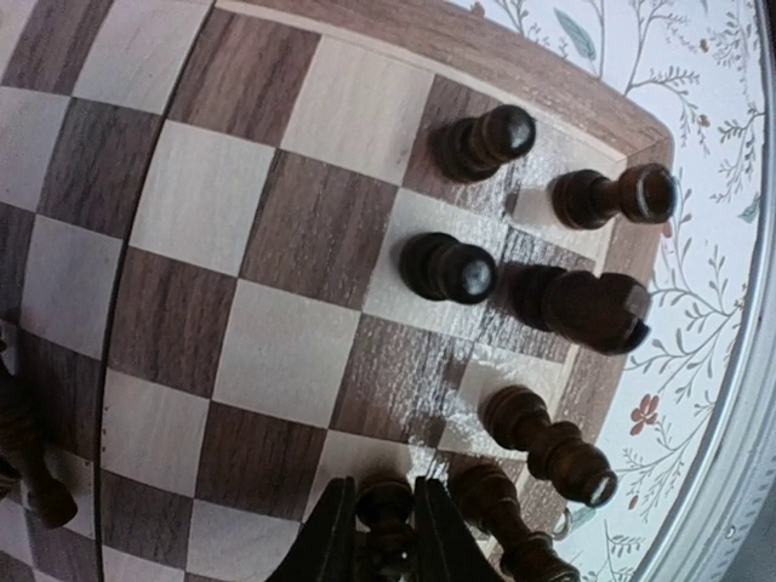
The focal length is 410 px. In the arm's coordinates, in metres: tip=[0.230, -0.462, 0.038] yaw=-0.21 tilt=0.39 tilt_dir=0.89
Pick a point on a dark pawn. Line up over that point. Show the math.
Dark pawn: pixel (384, 509)
Where the gripper would land: (385, 494)
Error right in the image ~ -0.002 m
Error up in the image ~ -0.002 m
Image right, in the arm's axes = (cos(yaw), sin(yaw)) = (cos(-0.21), sin(-0.21)) = (0.978, -0.208)
Image up, in the arm's axes = (-sin(yaw), cos(yaw)) = (0.208, 0.978)
Move = error right * image right + error up * image up = -0.002 * (0.978, -0.208) + (-0.002) * (0.208, 0.978) = (-0.002, -0.002) m
Target = tip + move = (0.230, -0.462) + (-0.002, -0.002) = (0.228, -0.464) m
Distance to move = sqrt((-0.002)**2 + (-0.002)**2) = 0.003 m
Lined up before the move (within 0.02 m)? 0.003 < 0.02, so yes
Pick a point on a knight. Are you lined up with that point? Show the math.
Knight: pixel (582, 307)
Where the gripper would land: (385, 494)
Error right in the image ~ 0.037 m
Error up in the image ~ 0.049 m
Image right, in the arm's axes = (cos(yaw), sin(yaw)) = (cos(-0.21), sin(-0.21)) = (0.978, -0.208)
Image up, in the arm's axes = (-sin(yaw), cos(yaw)) = (0.208, 0.978)
Move = error right * image right + error up * image up = 0.037 * (0.978, -0.208) + 0.049 * (0.208, 0.978) = (0.046, 0.040) m
Target = tip + move = (0.230, -0.462) + (0.046, 0.040) = (0.276, -0.422) m
Distance to move = sqrt(0.046**2 + 0.040**2) = 0.061 m
Lined up (within 0.02 m)? 0.061 >= 0.02, so no
